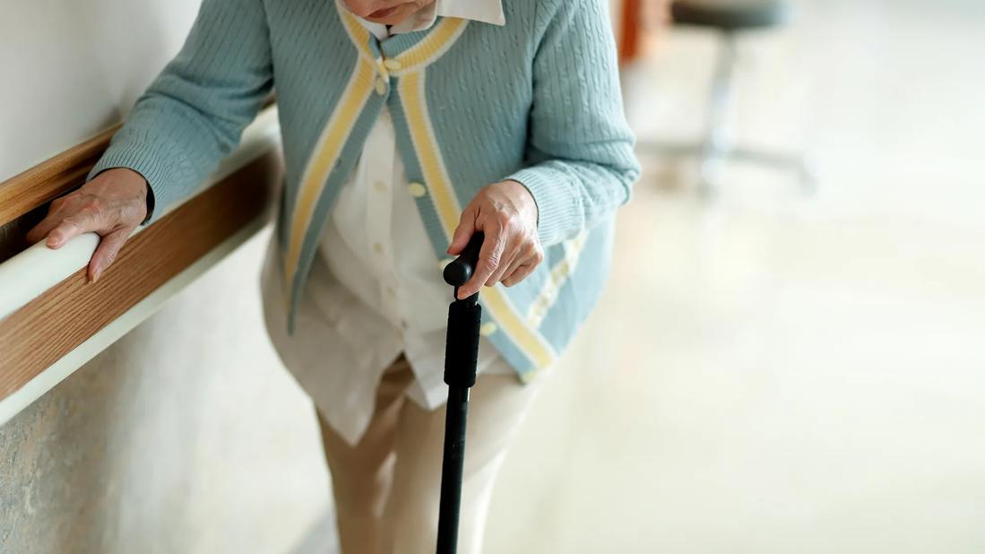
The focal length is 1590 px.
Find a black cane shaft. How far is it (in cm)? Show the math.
Position in the image: (458, 393)
Edge pixels: (446, 552), (476, 233)
Size in pixels = sqrt((476 - 446)**2 + (552 - 233)**2) = 320 px
Real size ~ 45.0 cm
Depth = focal length * real size / size in pixels = 1590 * 45.0 / 320 = 223.6 cm
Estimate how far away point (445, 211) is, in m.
2.517
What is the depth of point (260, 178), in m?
2.897
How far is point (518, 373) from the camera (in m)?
2.667
